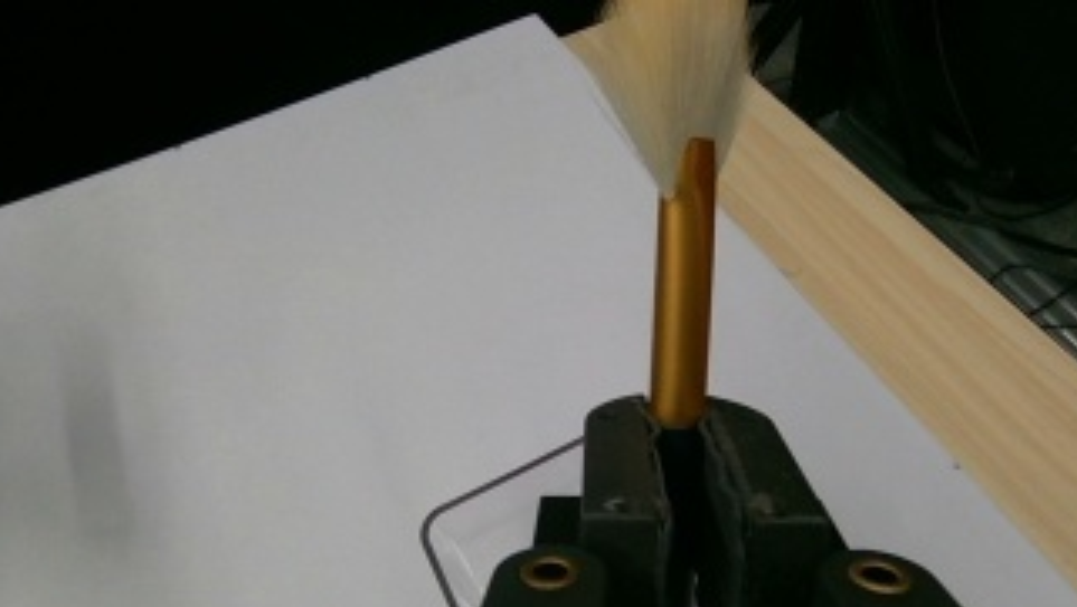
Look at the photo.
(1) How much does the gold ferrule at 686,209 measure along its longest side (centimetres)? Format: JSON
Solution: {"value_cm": 3.6}
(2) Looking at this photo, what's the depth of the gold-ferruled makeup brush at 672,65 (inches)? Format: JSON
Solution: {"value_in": 3.5}
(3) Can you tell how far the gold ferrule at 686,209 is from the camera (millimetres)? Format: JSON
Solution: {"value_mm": 92}
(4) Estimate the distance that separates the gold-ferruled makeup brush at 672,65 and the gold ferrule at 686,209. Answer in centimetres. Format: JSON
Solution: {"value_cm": 1.7}
